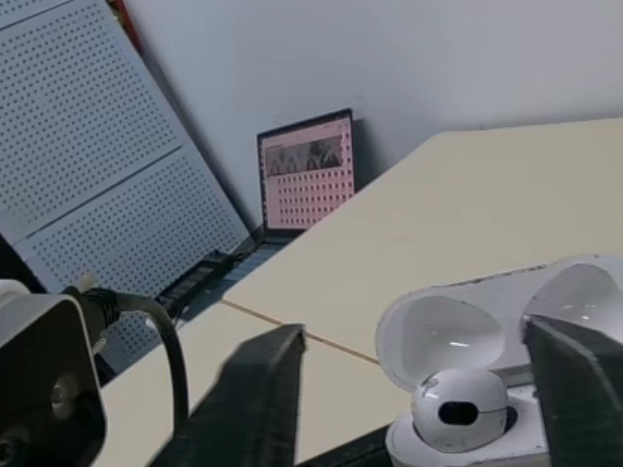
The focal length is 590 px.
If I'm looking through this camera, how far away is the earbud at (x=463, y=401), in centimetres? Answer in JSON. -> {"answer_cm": 9.4}
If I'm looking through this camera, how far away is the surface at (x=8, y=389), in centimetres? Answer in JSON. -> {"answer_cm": 11.1}
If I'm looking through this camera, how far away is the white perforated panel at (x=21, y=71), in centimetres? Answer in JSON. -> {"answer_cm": 125.0}
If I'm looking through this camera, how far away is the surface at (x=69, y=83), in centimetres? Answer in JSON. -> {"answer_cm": 129.0}
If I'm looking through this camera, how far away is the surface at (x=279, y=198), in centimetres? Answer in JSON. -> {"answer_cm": 114.5}
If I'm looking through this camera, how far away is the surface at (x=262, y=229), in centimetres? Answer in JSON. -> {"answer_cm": 124.1}
